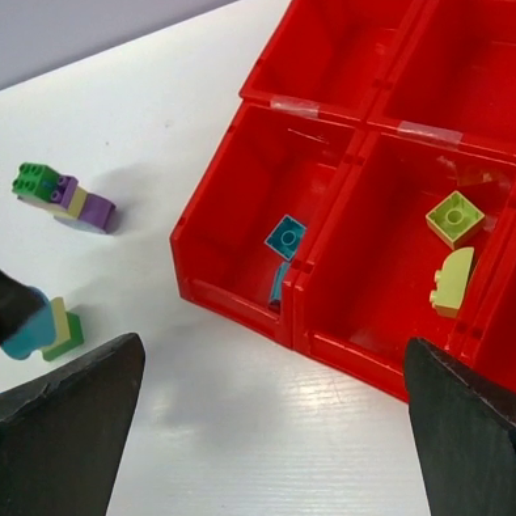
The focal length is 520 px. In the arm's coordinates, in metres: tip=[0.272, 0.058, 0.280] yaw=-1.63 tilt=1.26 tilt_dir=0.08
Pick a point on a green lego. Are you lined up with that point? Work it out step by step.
Green lego: at (455, 220)
Going straight down, the gripper lands at: (422, 426)
Offset right in the image ≈ 0.040 m
Offset up in the image ≈ 0.153 m
Image right, in the arm's axes = (cos(yaw), sin(yaw)) = (cos(-1.63), sin(-1.63)) = (-0.059, -0.998)
Image up, in the arm's axes = (-sin(yaw), cos(yaw)) = (0.998, -0.059)
Move = offset right × image right + offset up × image up = 0.040 × (-0.059, -0.998) + 0.153 × (0.998, -0.059) = (0.150, -0.049) m
Target = tip + move = (0.272, 0.058) + (0.150, -0.049) = (0.422, 0.009) m
Length of the move = √(0.150² + (-0.049)²) = 0.158 m
Lined up (within 0.02 m)? 0.158 ≥ 0.02, so no
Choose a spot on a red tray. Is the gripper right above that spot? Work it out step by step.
Red tray: at (393, 97)
Going straight down, the gripper lands at: (422, 426)
Offset right in the image ≈ 0.012 m, after correcting for the viewing angle (in raw pixels, the point is left of the landing spot)
Offset up in the image ≈ 0.227 m
Image right, in the arm's axes = (cos(yaw), sin(yaw)) = (cos(-1.63), sin(-1.63)) = (-0.059, -0.998)
Image up, in the arm's axes = (-sin(yaw), cos(yaw)) = (0.998, -0.059)
Move = offset right × image right + offset up × image up = 0.012 × (-0.059, -0.998) + 0.227 × (0.998, -0.059) = (0.226, -0.025) m
Target = tip + move = (0.272, 0.058) + (0.226, -0.025) = (0.498, 0.033) m
Length of the move = √(0.226² + (-0.025)²) = 0.227 m
Lined up (within 0.02 m)? 0.227 ≥ 0.02, so no
